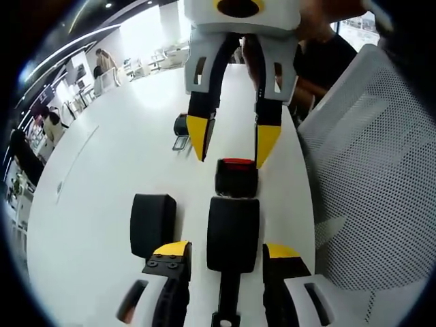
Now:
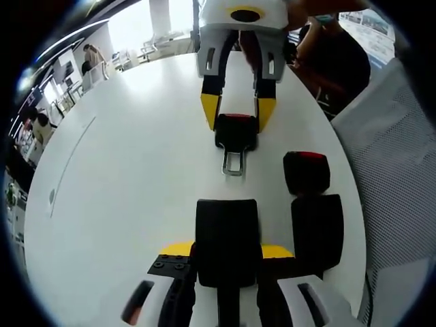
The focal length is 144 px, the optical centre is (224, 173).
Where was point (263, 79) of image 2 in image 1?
moved
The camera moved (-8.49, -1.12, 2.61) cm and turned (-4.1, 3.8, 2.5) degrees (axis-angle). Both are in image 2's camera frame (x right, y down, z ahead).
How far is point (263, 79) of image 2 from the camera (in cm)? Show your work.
Match in image 1: it moved, so can't triangulate
Depth ≈ 13.1 cm
